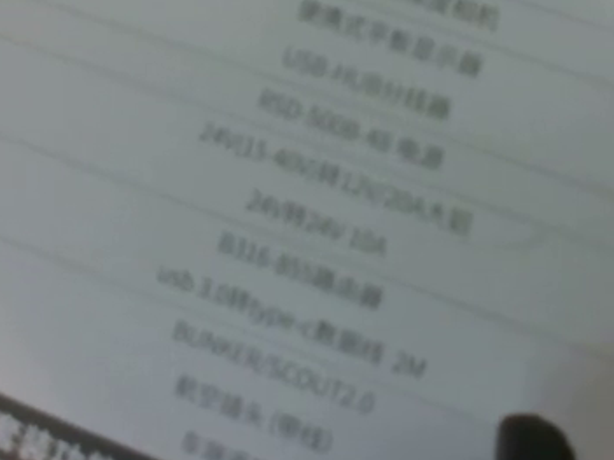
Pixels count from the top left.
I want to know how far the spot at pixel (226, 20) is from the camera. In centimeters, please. 15.0 centimeters
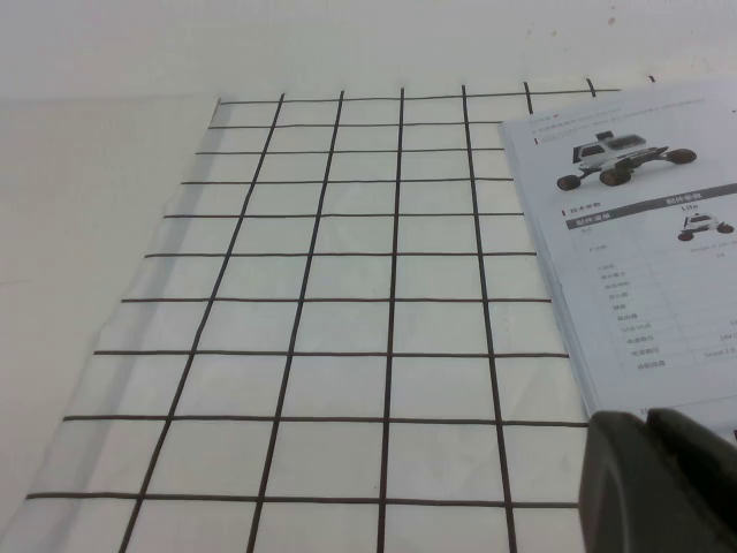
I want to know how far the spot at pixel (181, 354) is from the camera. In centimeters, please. 34.6 centimeters
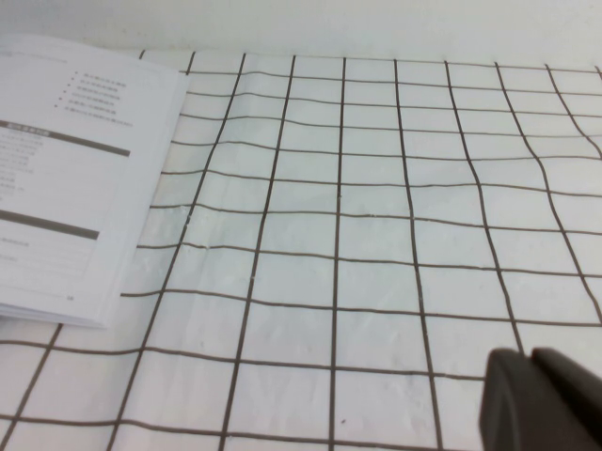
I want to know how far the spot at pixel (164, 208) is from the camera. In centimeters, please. 37.3 centimeters
